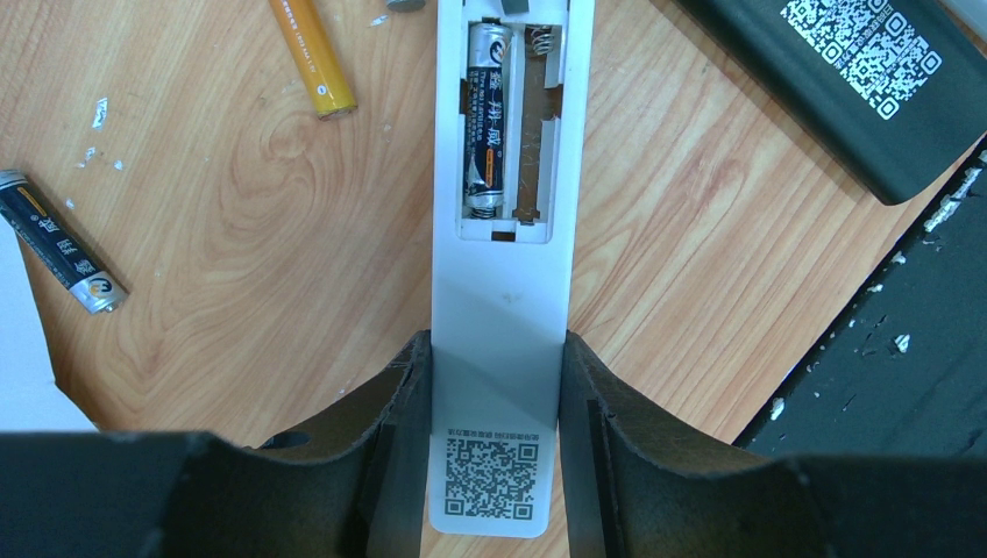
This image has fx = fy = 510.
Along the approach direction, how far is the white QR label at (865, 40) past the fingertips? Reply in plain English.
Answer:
For the fingertips to be even with the white QR label at (865, 40), the arm must advance 4.4cm.
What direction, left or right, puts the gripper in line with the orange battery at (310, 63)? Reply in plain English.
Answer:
Aligning the TCP with the orange battery at (310, 63) requires a shift to the left.
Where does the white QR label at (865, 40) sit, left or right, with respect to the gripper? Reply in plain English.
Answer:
Aligning the TCP with the white QR label at (865, 40) requires a shift to the right.
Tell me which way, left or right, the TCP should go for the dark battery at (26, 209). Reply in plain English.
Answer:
To reach the dark battery at (26, 209), the hand has to go left.
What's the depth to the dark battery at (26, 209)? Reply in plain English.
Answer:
The dark battery at (26, 209) lies at roughly 13.0cm from the camera.
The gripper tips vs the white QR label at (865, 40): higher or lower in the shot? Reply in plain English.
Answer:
In the shot, the gripper tips appear lower than the white QR label at (865, 40).
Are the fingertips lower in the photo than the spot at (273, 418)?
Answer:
No.
